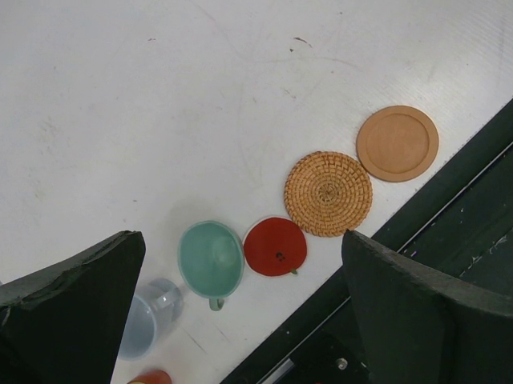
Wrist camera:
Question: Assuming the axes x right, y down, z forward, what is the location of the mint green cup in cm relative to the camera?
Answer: (-4.3, 7.4, 47.7)

